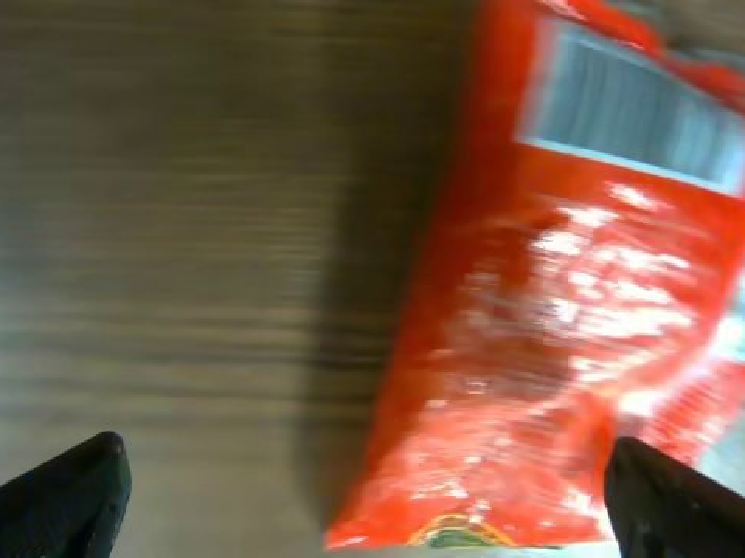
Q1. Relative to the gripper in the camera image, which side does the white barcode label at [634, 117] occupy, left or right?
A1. Right

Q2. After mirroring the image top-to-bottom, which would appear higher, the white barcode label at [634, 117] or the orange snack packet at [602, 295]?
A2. The orange snack packet

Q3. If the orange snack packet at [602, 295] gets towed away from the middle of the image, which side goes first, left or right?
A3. Right

